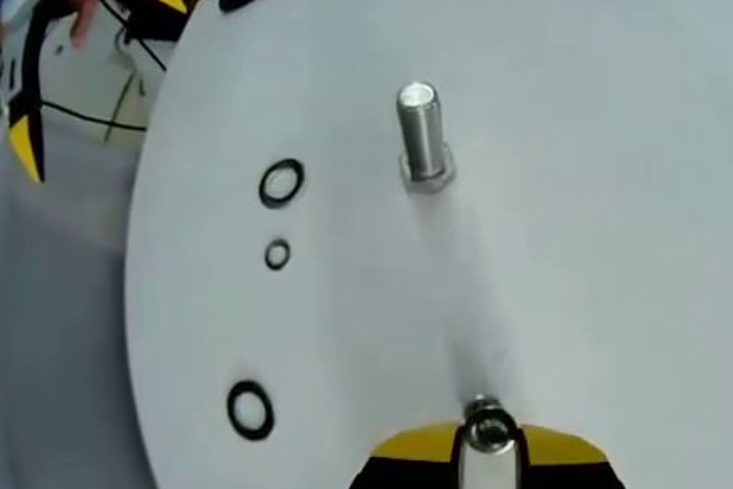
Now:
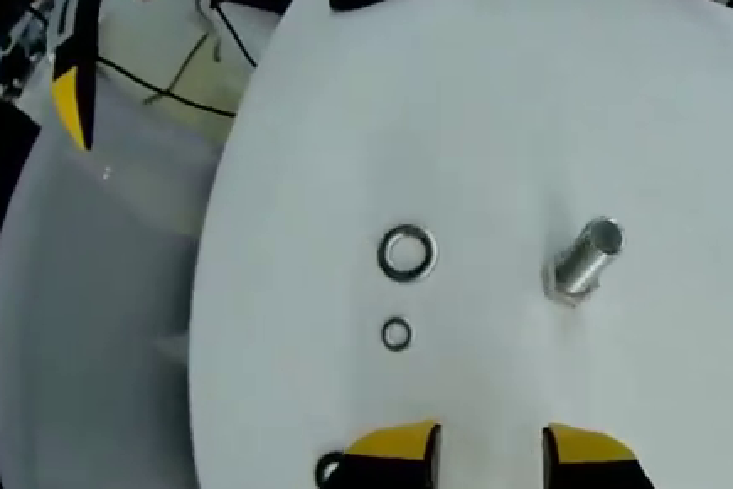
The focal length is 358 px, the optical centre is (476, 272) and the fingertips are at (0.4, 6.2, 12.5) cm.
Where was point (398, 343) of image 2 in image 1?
[279, 262]
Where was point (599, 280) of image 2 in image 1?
[455, 167]
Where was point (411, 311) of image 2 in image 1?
[290, 231]
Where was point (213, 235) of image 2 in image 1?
[136, 233]
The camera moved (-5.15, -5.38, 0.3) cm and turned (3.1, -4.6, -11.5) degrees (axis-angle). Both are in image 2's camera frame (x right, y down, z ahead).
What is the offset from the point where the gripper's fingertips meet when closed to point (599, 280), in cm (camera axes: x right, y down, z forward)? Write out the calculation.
Match in image 1: (455, 167)
Lens distortion: small
Corrected for the turn = (455, 167) rotated by (-3.1, 4.6, 11.5) degrees = (503, 188)
Shift in x = 503 - 599 = -96 px
Pixels from centre = 503 - 476 = 27 px
Depth = (focal length * move right - pixels from centre * move ahead) / shift = (358 * (-5.15) - 27 * 0.3) / (-96) = (-1843.7 - 8.1) / (-96) = -1851.8 / (-96) = 19.3 cm
Right of the camera: about 6.9 cm
Down from the camera: about 0.5 cm
Offset = (right, down, depth) - fingertips = (6.9, 0.5, 19.3) - (0.4, 6.2, 12.5) = (6.5, -5.7, 6.8) cm
Between the fingers? no
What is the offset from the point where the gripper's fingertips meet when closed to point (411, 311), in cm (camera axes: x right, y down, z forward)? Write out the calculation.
Match in image 1: (290, 231)
Lens distortion: too large to triangulate
Depth by eye: about 19.4 cm
Right of the camera = (x - centre x) * depth / focal length = (411 - 476) * 19.4 / 358 = -3.5 cm
Down from the camera = (y - centre y) * depth / focal length = (311 - 272) * 19.4 / 358 = 2.1 cm
Offset = (right, down, depth) - fingertips = (-3.5, 2.1, 19.4) - (0.4, 6.2, 12.5) = (-3.9, -4.1, 6.9) cm
Between the fingers? no
